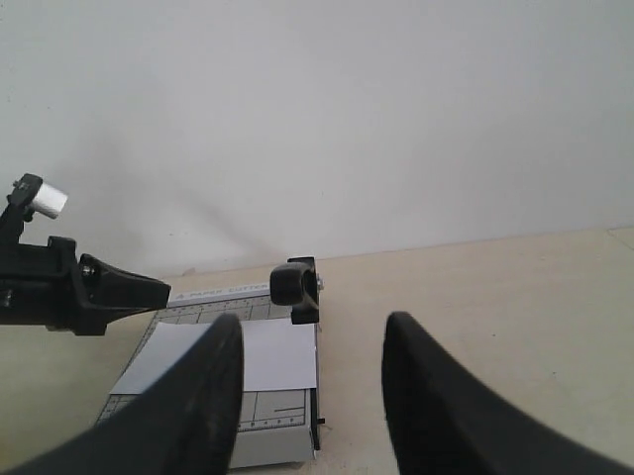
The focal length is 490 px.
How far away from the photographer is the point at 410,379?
9.4cm

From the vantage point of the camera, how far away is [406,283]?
624 millimetres

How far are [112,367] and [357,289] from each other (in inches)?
11.72

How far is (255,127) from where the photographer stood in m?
0.632

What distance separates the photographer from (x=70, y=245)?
1.136 feet

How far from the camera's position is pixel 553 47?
59.1cm

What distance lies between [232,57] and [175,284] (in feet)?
1.077

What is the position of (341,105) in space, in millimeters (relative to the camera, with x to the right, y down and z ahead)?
(33, -141, 620)

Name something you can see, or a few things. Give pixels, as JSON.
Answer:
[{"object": "blade handle", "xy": [294, 282]}]

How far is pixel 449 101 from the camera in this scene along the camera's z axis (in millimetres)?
618

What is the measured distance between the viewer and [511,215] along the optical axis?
684mm

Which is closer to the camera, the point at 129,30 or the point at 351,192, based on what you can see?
the point at 129,30

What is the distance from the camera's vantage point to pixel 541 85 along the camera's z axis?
610mm

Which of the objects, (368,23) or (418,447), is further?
(368,23)

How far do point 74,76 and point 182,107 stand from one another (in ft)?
0.437

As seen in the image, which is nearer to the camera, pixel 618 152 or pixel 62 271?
pixel 62 271

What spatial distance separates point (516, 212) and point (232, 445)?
0.651m

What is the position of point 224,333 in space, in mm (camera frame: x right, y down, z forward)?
(-19, 25, 103)
